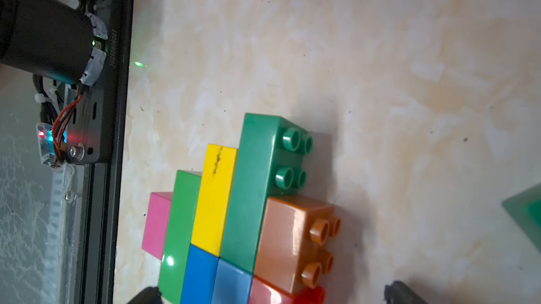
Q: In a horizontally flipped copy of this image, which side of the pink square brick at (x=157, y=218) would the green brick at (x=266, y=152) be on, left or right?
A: Left.
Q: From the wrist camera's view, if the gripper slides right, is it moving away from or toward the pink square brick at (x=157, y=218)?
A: Away from.
